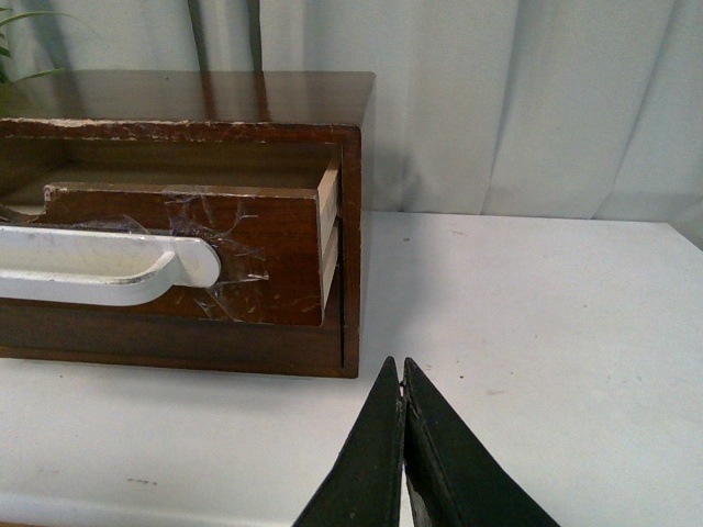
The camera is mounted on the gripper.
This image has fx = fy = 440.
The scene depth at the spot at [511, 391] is thirty-six centimetres.
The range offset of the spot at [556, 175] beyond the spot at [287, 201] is forty centimetres.
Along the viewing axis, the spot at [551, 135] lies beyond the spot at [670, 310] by twelve centimetres.
